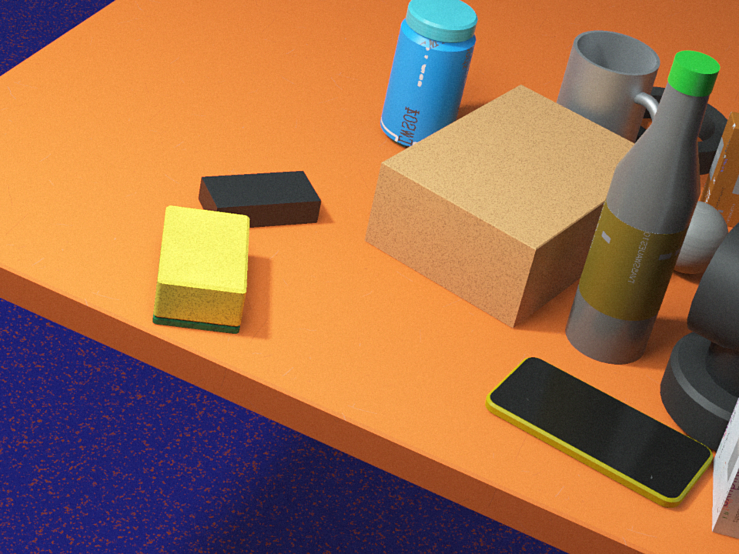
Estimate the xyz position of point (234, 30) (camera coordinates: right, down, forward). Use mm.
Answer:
(-120, -219, 1507)

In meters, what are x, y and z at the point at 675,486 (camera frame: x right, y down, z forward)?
(0.199, 0.136, 1.103)

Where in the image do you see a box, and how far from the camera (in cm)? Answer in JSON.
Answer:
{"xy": [262, 198], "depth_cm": 126.1}

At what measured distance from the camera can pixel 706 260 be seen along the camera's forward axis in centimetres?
129.3

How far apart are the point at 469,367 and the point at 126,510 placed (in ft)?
3.54

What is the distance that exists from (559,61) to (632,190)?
460mm

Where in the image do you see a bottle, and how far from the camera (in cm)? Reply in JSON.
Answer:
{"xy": [643, 222], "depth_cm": 114.1}

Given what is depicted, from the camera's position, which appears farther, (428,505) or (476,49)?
(428,505)

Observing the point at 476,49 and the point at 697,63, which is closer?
the point at 697,63

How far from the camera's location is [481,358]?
118.9 centimetres

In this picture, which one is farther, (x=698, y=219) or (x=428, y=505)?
(x=428, y=505)

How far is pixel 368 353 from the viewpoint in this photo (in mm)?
1170

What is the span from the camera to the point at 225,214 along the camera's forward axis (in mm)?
1207

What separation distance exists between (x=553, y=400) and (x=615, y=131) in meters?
0.30

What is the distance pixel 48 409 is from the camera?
2.29 meters

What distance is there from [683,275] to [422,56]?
0.877 ft

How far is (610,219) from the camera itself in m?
1.16

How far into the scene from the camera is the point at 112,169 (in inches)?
50.98

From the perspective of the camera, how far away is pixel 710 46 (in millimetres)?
1655
